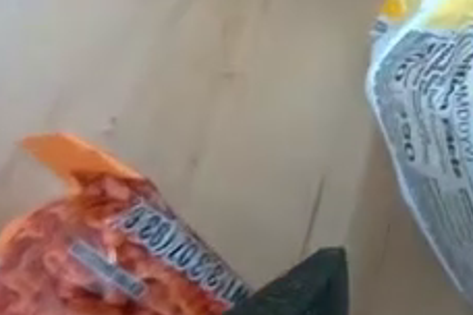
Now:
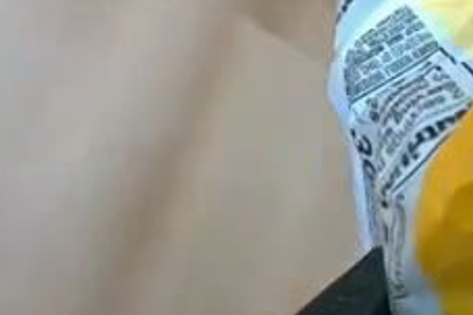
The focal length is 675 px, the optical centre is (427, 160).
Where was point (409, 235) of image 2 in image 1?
moved
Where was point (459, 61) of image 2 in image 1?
moved
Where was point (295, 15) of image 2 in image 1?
out of view
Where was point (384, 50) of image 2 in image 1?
moved
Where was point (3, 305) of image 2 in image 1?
out of view
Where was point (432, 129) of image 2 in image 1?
moved
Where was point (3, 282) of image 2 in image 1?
out of view
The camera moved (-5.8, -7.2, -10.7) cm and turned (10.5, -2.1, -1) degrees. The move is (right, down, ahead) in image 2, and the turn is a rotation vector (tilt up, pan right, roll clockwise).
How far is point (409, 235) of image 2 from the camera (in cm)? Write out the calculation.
Match in image 1: it moved, so can't triangulate
Estimated depth ≈ 7.6 cm
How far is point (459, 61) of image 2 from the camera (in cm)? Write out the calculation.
Match in image 1: it moved, so can't triangulate
Estimated depth ≈ 8.2 cm
